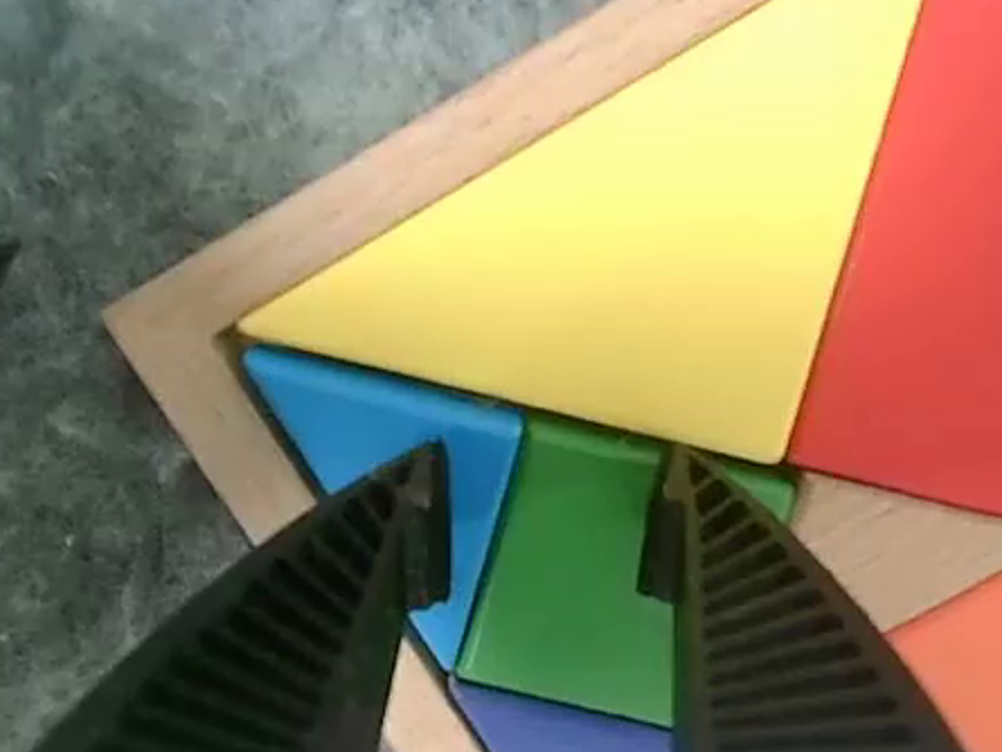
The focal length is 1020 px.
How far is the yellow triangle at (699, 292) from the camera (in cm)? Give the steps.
Actual size ≈ 4.7 cm
Edges: (590, 111), (786, 437)
Size in the image = √((786 − 590)² + (437 − 111)²) = 380 px
Distance from the camera = focal length × actual size / size in the image = 1020 × 4.7 / 380 = 12.6 cm
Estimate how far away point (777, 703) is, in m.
0.085
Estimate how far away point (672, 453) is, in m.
0.122
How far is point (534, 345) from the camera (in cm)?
12.6
